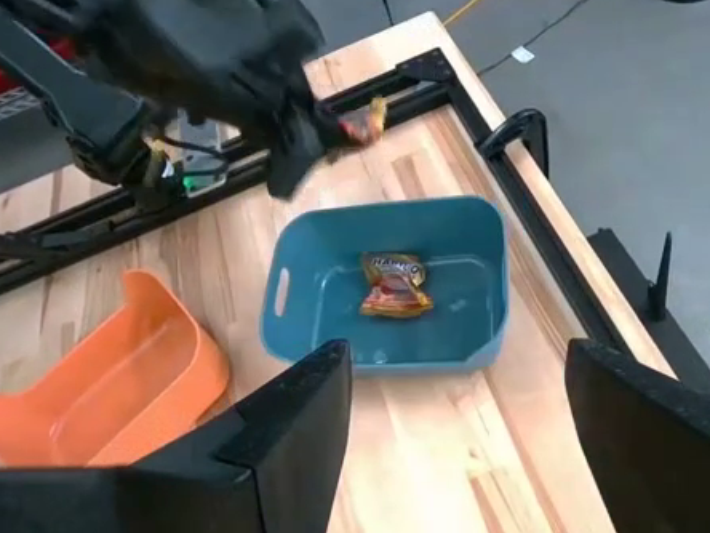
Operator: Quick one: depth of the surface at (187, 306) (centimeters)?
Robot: 58.7 centimeters.
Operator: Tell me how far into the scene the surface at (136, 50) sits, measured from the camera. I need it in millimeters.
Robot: 338 millimeters.
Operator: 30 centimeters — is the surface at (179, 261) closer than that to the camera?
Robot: No.
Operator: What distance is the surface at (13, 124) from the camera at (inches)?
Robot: 91.2 inches.
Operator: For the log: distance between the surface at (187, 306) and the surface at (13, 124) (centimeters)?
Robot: 220.5 centimeters.
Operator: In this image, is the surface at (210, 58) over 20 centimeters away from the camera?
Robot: Yes.
